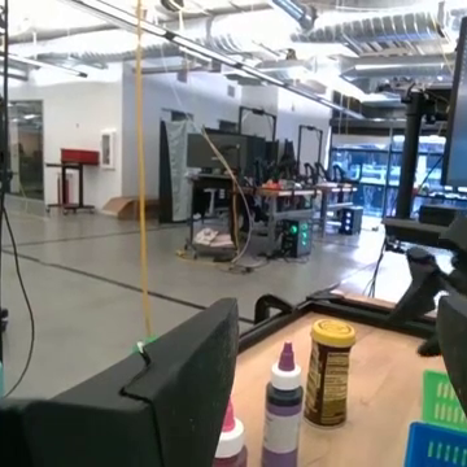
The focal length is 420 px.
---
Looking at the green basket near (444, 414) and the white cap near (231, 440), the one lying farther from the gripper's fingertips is the green basket.
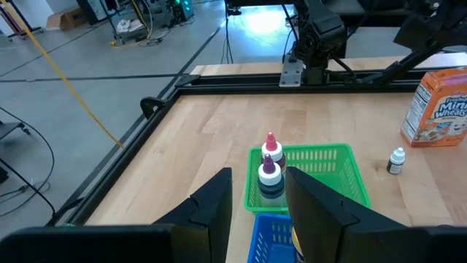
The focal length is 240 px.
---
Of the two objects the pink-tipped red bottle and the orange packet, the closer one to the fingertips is the pink-tipped red bottle.
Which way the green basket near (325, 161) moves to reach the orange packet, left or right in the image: right.
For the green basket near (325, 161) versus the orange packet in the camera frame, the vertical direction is down.
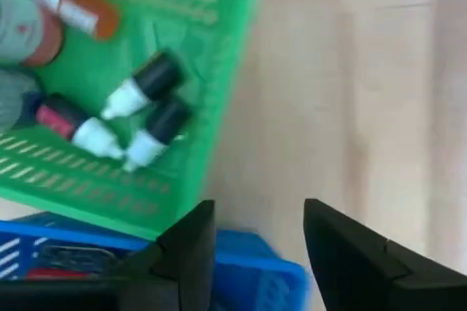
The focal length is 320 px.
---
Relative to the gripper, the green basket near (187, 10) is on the left.
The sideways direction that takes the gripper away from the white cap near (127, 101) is right.
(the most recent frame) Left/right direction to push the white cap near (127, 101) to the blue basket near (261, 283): right.
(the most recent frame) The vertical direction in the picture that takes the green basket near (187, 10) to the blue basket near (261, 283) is down.
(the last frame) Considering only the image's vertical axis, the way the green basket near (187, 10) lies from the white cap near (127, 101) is up.
